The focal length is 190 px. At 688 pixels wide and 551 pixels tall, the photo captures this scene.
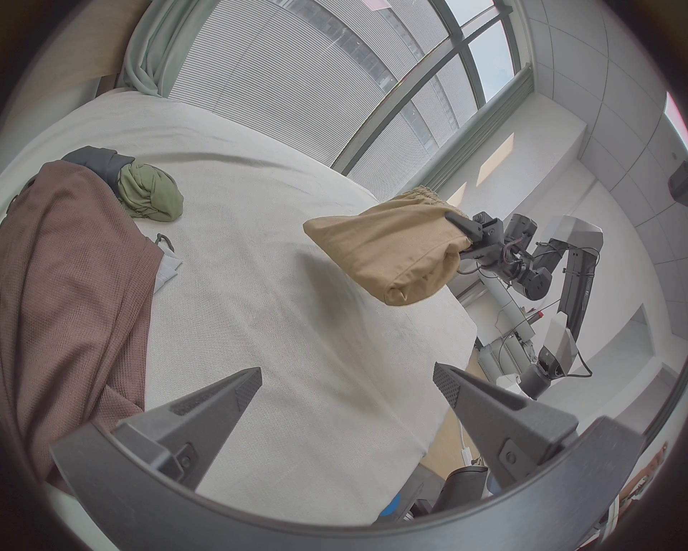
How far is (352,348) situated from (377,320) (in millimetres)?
119

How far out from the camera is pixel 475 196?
5.570ft

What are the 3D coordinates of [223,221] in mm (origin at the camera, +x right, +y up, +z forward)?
(-215, 98, 287)

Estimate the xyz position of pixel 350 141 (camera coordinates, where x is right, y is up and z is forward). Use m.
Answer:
(0.050, 1.094, 1.305)

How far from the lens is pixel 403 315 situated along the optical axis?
0.483m

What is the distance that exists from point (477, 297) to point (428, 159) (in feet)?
6.074

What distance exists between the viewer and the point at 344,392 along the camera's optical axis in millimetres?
234

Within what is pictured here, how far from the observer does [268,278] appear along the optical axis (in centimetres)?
28.2

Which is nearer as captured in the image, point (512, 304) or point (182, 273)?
point (182, 273)

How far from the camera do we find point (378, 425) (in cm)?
22.3

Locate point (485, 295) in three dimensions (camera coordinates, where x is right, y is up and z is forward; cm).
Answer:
(191.7, -26.2, 214.2)

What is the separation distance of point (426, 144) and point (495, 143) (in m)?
0.975

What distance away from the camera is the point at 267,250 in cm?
31.9

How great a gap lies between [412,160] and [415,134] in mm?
269

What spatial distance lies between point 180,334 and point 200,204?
0.791 ft

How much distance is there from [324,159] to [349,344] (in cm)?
150.3

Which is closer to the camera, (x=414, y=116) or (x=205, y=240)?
(x=205, y=240)

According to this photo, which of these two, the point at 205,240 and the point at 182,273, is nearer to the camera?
the point at 182,273

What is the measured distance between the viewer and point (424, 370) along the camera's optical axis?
0.381m

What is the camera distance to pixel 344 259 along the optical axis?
24.3 centimetres

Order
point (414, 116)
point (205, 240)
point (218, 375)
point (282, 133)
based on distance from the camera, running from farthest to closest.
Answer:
point (414, 116) → point (282, 133) → point (205, 240) → point (218, 375)

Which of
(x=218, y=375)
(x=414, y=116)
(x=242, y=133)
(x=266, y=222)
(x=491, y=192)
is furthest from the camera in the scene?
(x=491, y=192)

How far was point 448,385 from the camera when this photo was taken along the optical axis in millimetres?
78
